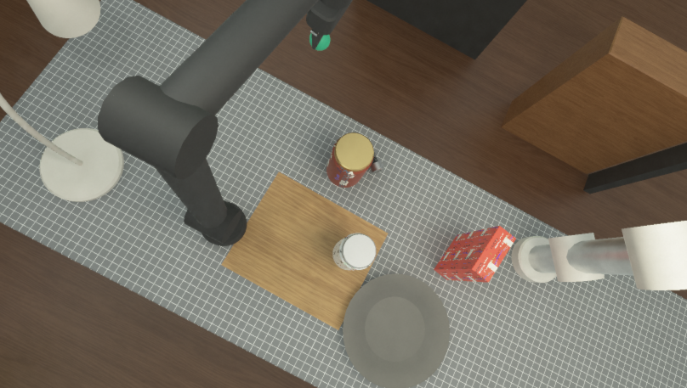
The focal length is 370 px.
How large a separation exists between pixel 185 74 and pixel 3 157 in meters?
0.698

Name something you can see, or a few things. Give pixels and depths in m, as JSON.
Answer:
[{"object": "jar", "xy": [354, 252], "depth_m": 0.685}, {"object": "box", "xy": [475, 255], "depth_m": 0.693}, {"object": "plate", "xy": [396, 331], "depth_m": 0.802}]

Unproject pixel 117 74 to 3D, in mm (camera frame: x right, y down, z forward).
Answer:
(-506, -268, 836)

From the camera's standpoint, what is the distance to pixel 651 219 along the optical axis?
1887 mm

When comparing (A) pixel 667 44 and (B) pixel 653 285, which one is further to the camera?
(A) pixel 667 44

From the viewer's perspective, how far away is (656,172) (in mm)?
1504

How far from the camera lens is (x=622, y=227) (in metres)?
1.856

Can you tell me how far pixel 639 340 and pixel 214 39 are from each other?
1.085 meters

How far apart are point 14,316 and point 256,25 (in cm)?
169.1

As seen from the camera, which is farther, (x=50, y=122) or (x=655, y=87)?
(x=655, y=87)

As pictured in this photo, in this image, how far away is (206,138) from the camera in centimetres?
36.3

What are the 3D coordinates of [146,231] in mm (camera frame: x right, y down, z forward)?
(-410, 78, 777)

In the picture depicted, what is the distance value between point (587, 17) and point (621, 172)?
99.4cm

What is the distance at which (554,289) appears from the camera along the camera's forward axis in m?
0.875

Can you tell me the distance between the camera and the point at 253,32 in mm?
377

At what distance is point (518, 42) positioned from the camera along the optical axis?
1.994 m

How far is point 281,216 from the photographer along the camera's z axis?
0.821 m
